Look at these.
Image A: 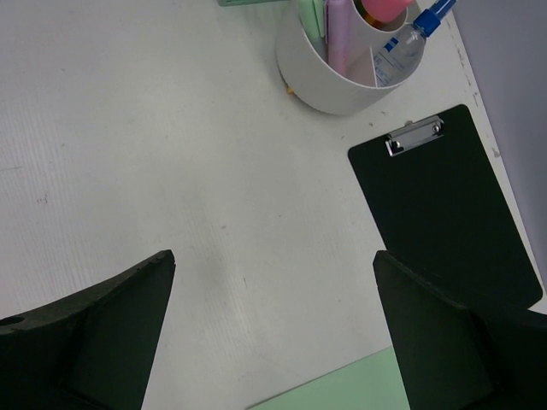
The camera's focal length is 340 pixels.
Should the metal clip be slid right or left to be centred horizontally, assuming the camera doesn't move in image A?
Left.
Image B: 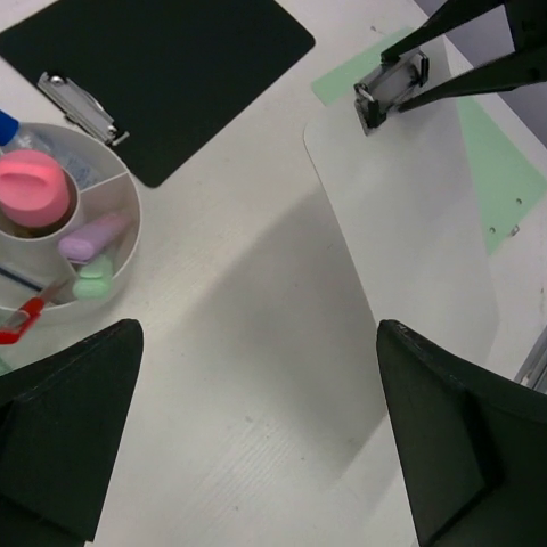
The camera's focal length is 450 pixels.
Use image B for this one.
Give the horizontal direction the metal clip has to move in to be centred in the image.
Right.
